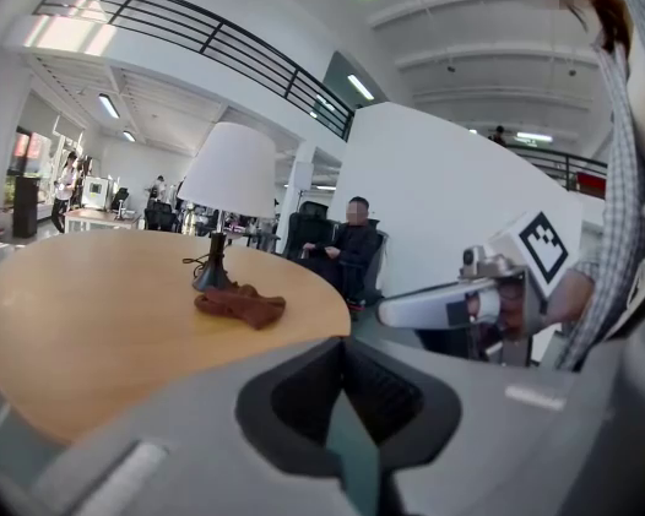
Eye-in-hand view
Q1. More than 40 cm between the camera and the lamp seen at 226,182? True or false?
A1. False

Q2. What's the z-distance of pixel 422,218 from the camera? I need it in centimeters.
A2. I'd say 229.4 cm.

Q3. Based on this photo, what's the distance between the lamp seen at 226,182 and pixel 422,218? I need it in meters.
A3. Around 2.561 m.

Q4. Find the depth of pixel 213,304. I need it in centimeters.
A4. Around 29.8 cm.

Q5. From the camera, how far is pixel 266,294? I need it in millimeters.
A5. It's roughly 465 mm from the lens.

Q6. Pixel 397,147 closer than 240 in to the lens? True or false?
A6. True

